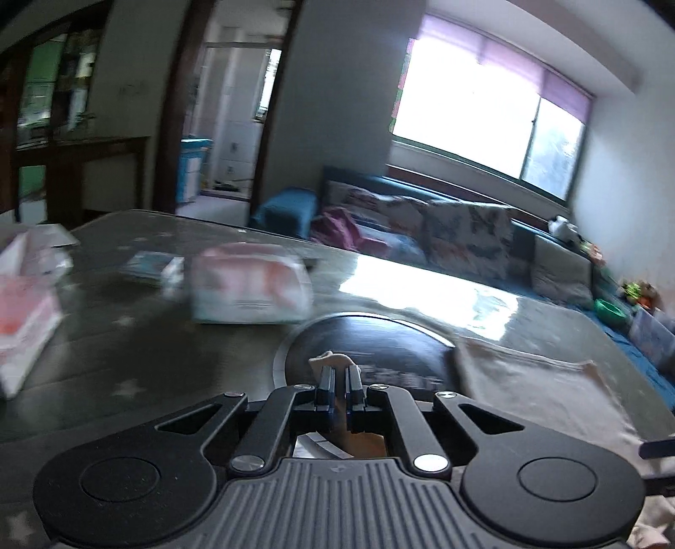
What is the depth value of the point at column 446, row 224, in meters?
around 1.783 m

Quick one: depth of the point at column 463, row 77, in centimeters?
around 208.2 cm

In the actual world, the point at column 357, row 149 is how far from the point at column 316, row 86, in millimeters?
around 498 mm

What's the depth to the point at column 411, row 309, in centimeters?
around 44.3 cm

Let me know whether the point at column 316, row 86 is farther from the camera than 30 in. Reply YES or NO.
YES

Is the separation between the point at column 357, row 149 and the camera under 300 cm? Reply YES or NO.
YES

